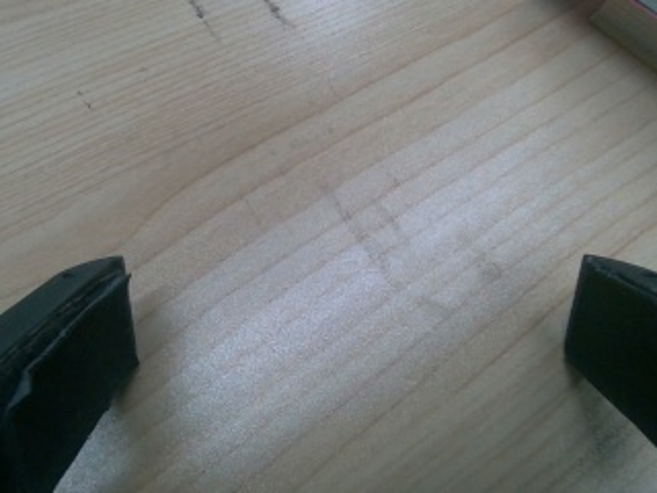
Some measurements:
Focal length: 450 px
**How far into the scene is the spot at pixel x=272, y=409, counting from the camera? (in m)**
Approximately 0.093 metres.

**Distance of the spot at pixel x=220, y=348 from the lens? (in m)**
Approximately 0.098 metres.

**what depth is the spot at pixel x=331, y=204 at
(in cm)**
Approximately 11.3 centimetres.

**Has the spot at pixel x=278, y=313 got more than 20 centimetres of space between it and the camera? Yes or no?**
No.

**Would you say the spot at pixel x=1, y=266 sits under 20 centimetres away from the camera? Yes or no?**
Yes.

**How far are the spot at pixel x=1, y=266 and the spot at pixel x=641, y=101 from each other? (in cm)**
Approximately 17.6 centimetres.

